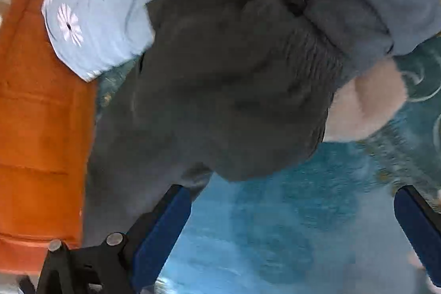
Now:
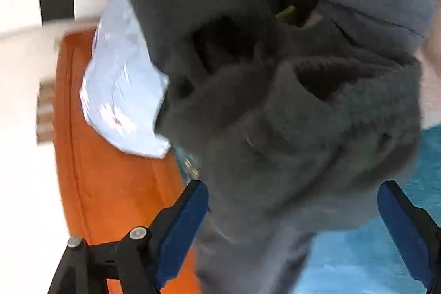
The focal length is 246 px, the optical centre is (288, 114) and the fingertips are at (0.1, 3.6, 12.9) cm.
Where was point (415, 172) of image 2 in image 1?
[311, 173]
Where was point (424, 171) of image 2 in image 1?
[318, 176]
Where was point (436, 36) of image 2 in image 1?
[371, 78]
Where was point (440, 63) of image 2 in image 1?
[365, 98]
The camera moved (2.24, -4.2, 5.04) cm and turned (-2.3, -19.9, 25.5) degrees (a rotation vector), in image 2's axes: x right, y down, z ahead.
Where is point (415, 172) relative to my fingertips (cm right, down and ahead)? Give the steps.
In image 1: (311, 173)
Lens distortion: too large to triangulate
Depth ≈ 25.0 cm
Right of the camera ≈ 14.5 cm
Down from the camera ≈ 6.6 cm
Offset = (right, down, depth) - fingertips = (14.5, 6.6, 25.0) - (0.1, 3.6, 12.9) = (14.4, 3.0, 12.1) cm
If I closed now, would that point be between the fingertips? no
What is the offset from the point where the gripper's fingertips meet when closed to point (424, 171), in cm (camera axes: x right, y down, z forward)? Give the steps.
In image 1: (318, 176)
Lens distortion: too large to triangulate
Depth ≈ 24.1 cm
Right of the camera ≈ 15.3 cm
Down from the camera ≈ 6.4 cm
Offset = (right, down, depth) - fingertips = (15.3, 6.4, 24.1) - (0.1, 3.6, 12.9) = (15.2, 2.8, 11.2) cm
If I closed now, would that point be between the fingertips? no
